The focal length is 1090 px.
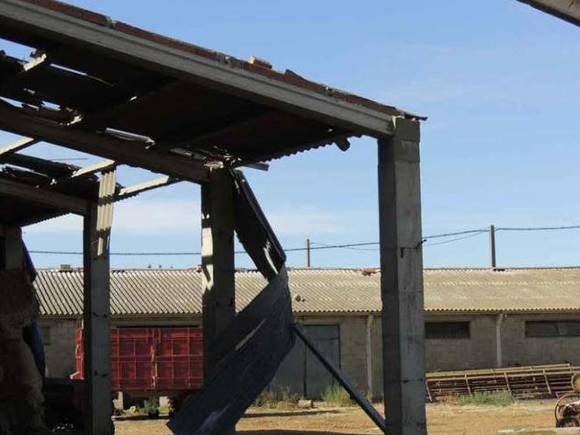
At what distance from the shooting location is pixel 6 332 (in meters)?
13.5

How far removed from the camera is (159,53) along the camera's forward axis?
10.3m

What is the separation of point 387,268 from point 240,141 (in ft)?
11.7

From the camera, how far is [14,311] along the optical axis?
1400 cm

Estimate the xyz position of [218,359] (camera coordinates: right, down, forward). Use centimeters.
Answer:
(-96, 189, 1451)

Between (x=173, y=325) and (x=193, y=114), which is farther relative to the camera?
(x=173, y=325)

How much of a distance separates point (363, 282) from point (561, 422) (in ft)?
69.1

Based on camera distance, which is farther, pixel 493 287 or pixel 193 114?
pixel 493 287

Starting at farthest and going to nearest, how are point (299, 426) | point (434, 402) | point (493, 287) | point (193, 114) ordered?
point (493, 287) > point (434, 402) > point (299, 426) > point (193, 114)

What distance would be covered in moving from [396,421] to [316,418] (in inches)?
638

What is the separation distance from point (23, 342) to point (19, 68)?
4094 mm

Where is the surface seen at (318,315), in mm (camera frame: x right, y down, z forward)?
(938, 3212, 35663)

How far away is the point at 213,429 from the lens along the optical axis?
463 inches

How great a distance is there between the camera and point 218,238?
1539 cm

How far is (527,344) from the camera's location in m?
38.1

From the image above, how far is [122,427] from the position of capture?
25.2 meters

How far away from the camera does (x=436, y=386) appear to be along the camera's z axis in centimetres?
3477

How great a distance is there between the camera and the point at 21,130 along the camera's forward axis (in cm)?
1310

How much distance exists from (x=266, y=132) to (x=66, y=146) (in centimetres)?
254

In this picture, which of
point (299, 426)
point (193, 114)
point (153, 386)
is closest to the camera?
point (193, 114)

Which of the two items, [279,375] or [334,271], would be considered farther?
[334,271]

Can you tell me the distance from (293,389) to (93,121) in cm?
2291

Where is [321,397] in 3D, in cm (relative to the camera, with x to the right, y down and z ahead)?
(101, 580, 3519)
